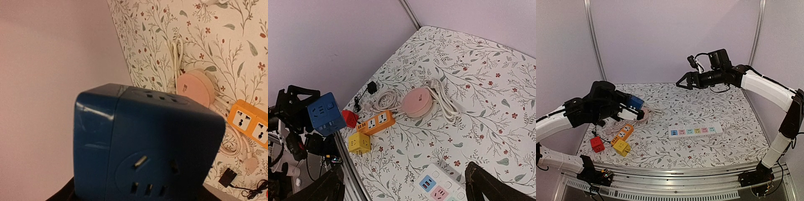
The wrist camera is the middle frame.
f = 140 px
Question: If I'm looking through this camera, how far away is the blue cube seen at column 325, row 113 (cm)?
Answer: 23.5 cm

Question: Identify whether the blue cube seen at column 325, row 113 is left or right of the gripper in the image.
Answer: left

